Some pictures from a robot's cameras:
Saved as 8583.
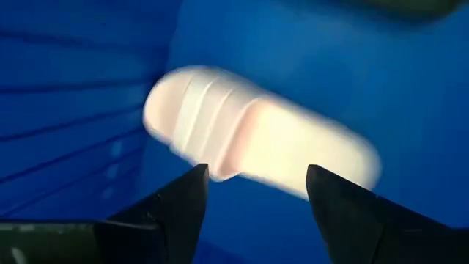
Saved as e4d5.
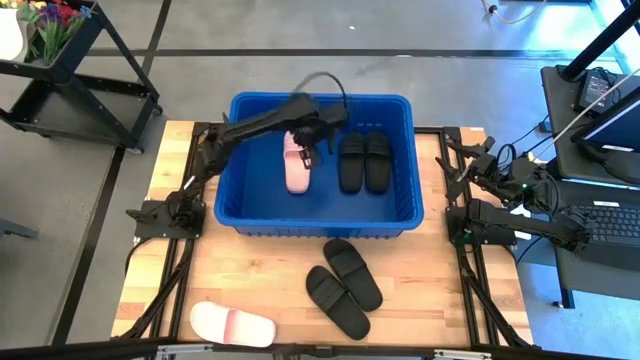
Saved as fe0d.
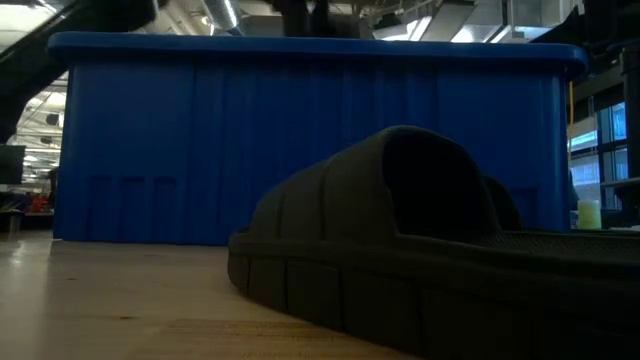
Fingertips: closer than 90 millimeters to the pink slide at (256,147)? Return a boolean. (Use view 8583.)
false
